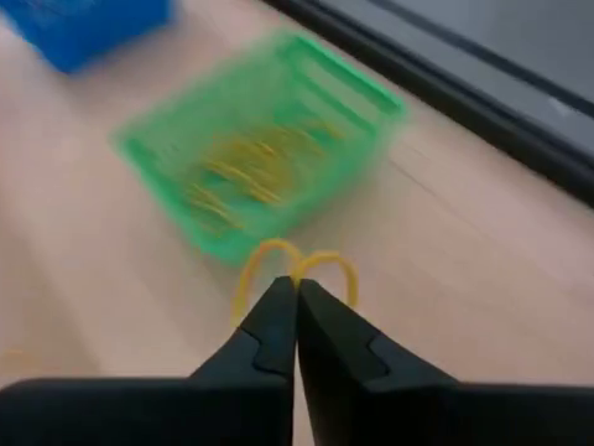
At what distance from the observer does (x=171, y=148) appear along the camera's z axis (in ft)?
0.903

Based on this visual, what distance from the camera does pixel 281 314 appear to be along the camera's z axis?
0.266ft

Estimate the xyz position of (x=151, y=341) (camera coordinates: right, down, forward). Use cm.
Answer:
(-8.7, 7.1, 23.3)

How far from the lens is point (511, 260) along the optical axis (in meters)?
0.254

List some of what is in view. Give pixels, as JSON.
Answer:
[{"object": "yellow rubber band", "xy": [296, 268]}]

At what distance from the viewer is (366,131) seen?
237 millimetres

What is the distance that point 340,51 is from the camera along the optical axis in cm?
35.1

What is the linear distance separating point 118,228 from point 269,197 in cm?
10.8

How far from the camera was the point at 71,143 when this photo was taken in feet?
1.014

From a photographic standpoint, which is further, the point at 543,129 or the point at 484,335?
the point at 543,129

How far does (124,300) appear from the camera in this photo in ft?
0.804

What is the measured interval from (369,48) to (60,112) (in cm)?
26.6

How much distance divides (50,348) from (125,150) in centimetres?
13.0

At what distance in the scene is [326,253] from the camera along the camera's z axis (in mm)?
257

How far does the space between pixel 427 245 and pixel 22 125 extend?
0.335 m

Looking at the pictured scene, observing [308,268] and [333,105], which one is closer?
[308,268]

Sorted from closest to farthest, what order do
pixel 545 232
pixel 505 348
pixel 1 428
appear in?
pixel 1 428
pixel 505 348
pixel 545 232

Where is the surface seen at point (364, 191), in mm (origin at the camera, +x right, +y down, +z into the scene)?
(46, -22, 281)
